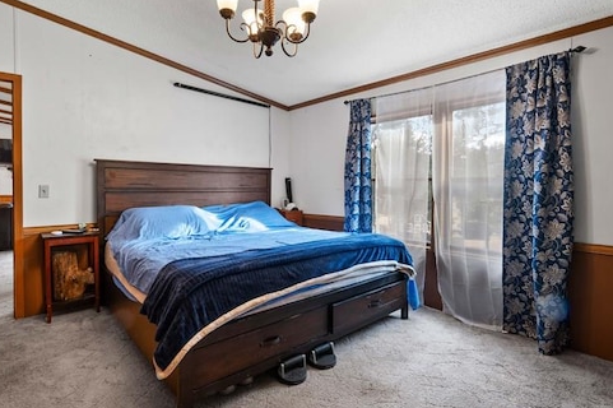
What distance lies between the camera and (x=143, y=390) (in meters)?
2.13

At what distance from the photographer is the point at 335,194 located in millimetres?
4351

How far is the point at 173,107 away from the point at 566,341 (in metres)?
4.30

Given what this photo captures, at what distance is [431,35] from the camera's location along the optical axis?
9.00 feet

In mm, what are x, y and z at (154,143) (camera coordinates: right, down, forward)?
(-1706, -695, 3831)

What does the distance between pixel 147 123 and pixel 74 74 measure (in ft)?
2.58

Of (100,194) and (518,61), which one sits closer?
(518,61)

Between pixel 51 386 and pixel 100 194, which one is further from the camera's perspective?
pixel 100 194

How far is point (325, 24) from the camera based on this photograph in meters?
2.74

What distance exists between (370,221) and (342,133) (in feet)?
3.80

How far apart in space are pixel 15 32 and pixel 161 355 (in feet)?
10.5

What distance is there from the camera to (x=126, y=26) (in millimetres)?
3181

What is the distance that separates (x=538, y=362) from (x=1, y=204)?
7.58 metres

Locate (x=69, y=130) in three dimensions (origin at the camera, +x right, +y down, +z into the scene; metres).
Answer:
(-2.32, -0.73, 3.33)

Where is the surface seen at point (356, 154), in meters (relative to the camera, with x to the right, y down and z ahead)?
(0.58, -0.58, 3.92)

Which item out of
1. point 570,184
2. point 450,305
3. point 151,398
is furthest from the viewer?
point 450,305

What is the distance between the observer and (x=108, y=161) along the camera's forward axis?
3482mm

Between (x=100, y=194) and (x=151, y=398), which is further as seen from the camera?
(x=100, y=194)

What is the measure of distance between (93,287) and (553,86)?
173 inches

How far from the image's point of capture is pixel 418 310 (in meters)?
3.45

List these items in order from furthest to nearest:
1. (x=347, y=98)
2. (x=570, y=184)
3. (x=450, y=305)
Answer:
(x=347, y=98) > (x=450, y=305) > (x=570, y=184)

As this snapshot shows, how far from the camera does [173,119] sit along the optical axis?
156 inches

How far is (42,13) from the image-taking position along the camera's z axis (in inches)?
122
